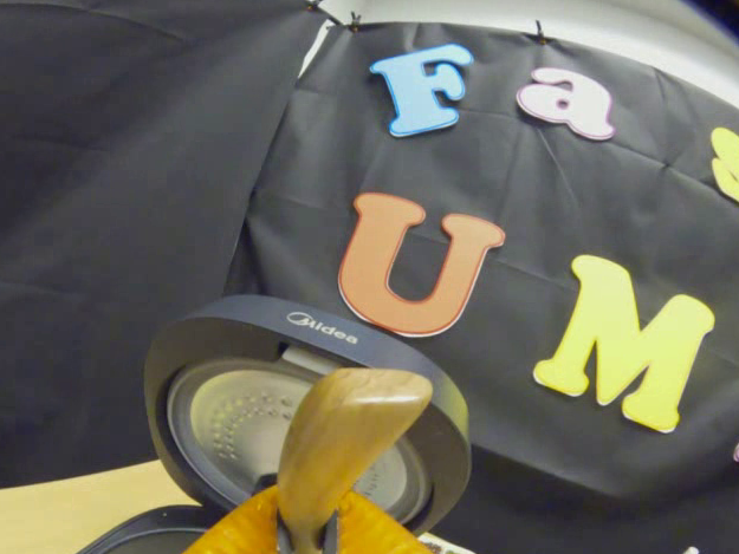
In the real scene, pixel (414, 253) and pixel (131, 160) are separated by 69.7 centimetres, point to point.
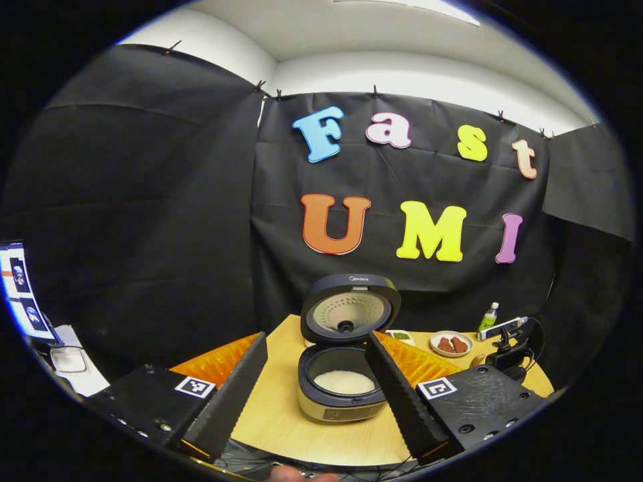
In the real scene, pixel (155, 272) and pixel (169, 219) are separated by 21.7 centimetres, point to point.
